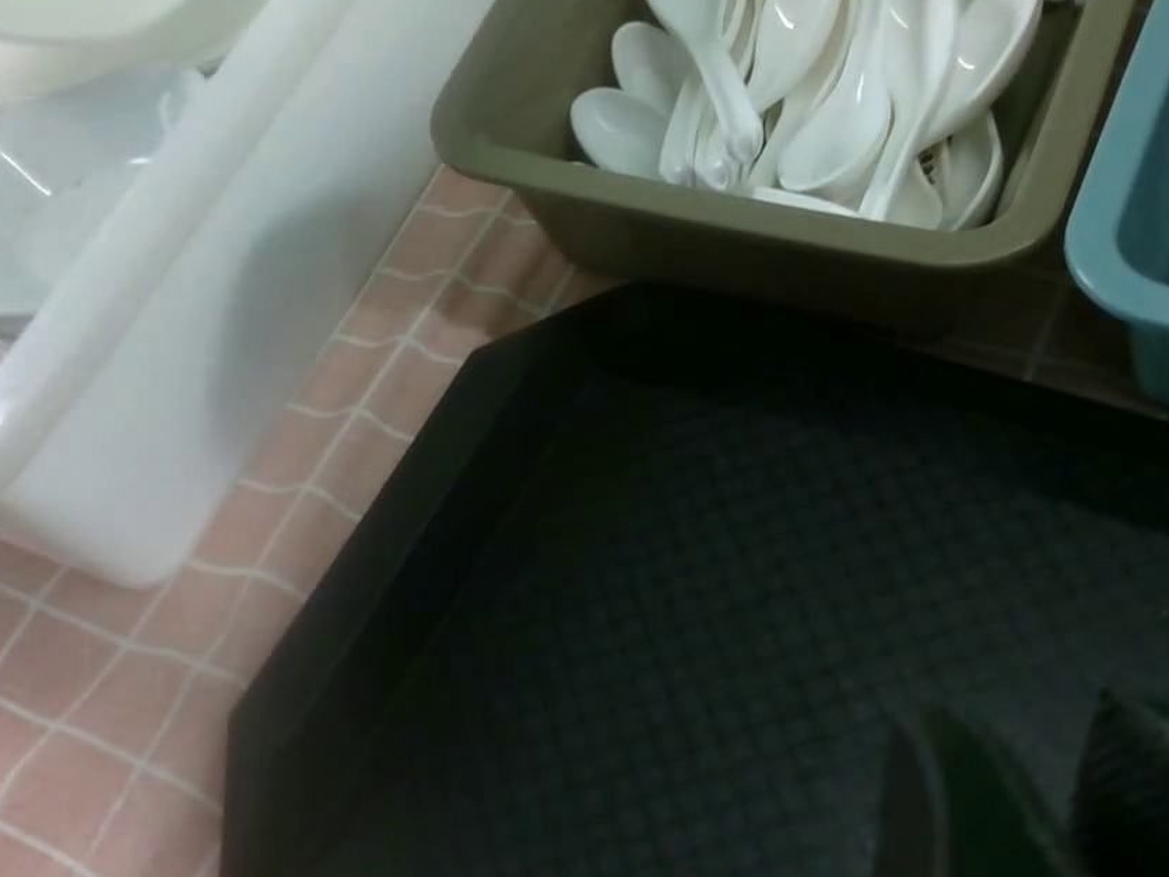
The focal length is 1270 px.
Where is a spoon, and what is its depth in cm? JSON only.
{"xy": [617, 123], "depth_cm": 53.4}
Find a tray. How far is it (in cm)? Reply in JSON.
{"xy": [741, 532], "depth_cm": 46.3}
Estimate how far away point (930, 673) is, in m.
0.42
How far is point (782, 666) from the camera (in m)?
0.43
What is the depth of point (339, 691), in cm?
44.8
